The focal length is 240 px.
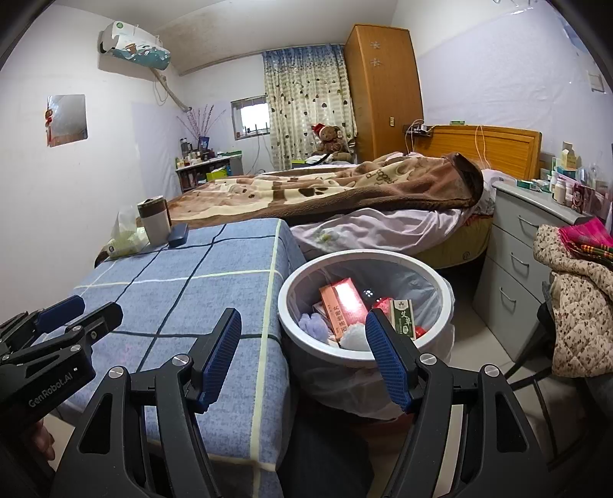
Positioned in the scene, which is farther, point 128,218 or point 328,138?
point 328,138

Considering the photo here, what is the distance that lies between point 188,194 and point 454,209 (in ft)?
4.944

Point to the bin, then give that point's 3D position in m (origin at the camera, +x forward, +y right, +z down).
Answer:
(285, 306), at (0.298, -0.019, 0.067)

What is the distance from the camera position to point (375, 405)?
0.217 m

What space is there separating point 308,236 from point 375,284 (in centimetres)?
34.7

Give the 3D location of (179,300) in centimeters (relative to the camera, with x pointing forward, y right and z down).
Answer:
(34.4, -19.6, 7.5)

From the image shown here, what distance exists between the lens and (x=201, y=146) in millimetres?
2574

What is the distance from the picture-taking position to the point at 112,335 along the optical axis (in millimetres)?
265

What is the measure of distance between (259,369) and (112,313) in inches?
6.01

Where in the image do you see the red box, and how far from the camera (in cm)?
[342, 306], 35.1 cm

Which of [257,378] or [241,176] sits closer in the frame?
[257,378]

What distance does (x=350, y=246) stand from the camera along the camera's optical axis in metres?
0.708

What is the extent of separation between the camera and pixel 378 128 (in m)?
1.842

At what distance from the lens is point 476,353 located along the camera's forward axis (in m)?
0.641

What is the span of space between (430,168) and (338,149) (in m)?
1.786

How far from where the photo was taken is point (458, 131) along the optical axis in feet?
3.871

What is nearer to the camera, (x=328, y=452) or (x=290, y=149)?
(x=328, y=452)

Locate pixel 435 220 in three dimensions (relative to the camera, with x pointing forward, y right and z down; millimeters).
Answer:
(689, 446, -114)

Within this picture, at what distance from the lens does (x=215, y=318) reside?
30.1 cm
